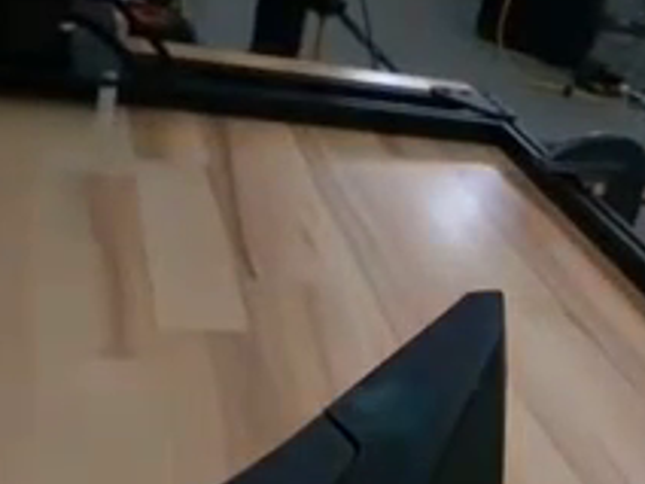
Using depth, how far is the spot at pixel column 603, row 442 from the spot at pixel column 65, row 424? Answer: 22.5cm.
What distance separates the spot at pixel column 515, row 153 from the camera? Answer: 80.0cm.
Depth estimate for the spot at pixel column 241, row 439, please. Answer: 40.8cm.
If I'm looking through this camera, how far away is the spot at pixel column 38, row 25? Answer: 71.1cm.
